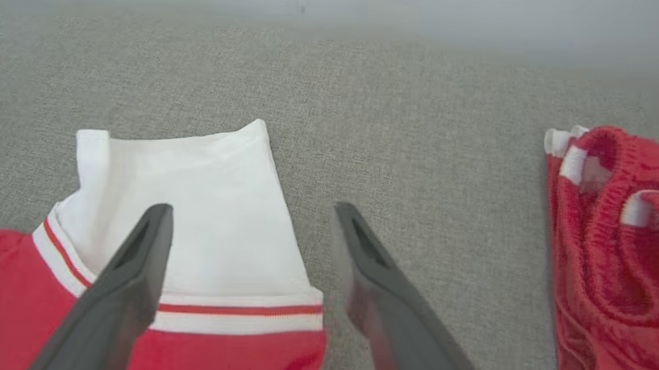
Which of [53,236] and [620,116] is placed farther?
[620,116]

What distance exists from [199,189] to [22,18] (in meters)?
0.24

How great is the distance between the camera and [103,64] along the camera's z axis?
0.26 metres

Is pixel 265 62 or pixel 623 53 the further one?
pixel 623 53

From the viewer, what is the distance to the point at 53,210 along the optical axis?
184mm

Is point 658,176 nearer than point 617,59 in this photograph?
Yes

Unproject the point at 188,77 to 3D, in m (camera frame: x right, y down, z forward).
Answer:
(-0.098, -0.075, 0.262)

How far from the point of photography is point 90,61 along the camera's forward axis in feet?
0.86

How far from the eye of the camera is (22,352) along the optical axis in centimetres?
16.7

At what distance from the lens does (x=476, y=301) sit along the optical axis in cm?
20.8

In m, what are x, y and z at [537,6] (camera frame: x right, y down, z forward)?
(0.194, -0.169, 0.400)

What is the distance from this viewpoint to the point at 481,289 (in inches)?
8.30

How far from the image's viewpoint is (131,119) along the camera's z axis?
9.34 inches

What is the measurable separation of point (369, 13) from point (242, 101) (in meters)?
0.24

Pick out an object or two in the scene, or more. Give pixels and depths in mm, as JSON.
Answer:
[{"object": "elastic waistband", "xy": [652, 271], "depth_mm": 198}]

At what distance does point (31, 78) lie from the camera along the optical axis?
0.816 feet

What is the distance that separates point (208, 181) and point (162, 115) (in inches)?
2.50

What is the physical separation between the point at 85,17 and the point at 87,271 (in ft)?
0.76
